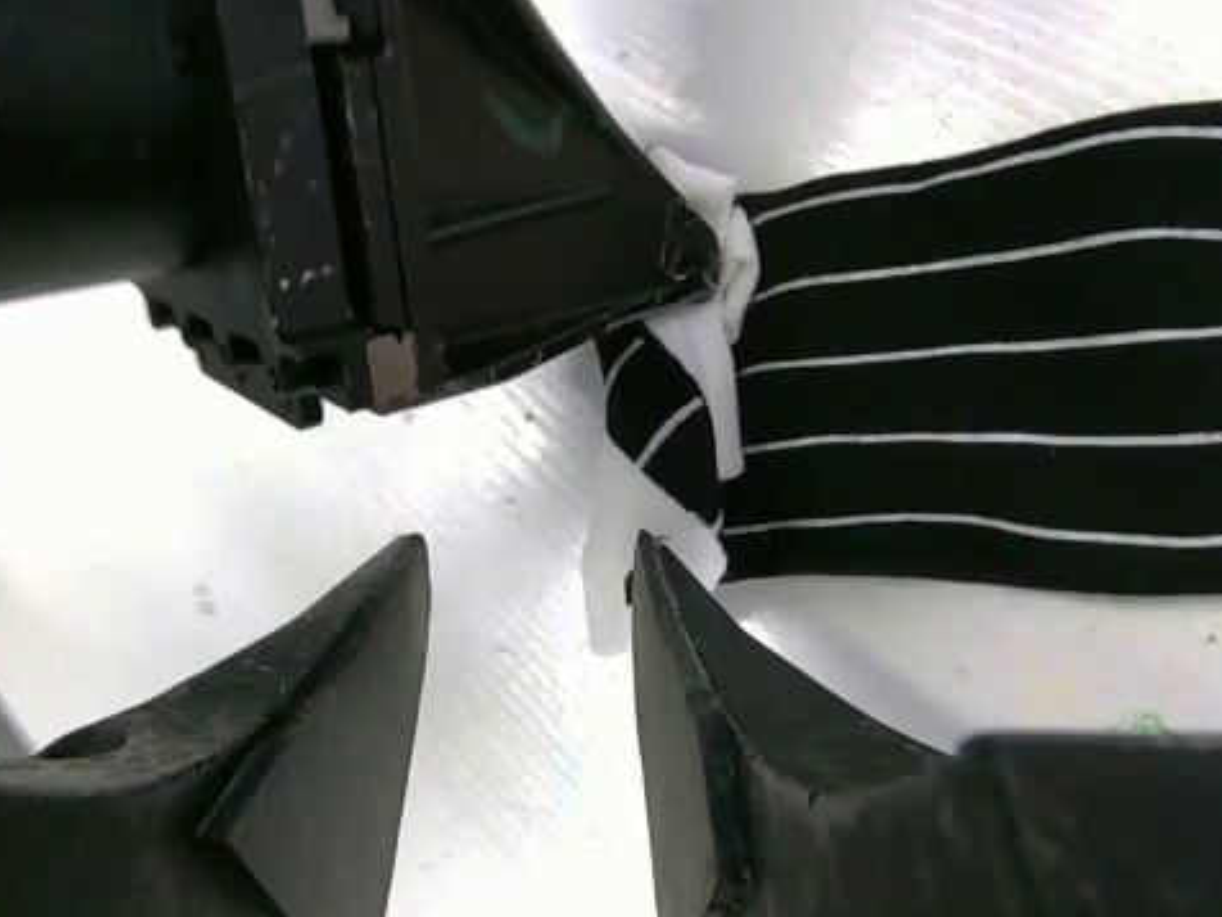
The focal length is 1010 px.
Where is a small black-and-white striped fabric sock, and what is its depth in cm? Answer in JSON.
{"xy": [999, 358], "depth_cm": 18.8}
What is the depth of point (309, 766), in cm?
8.3
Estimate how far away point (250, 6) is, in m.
0.114
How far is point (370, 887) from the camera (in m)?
0.109
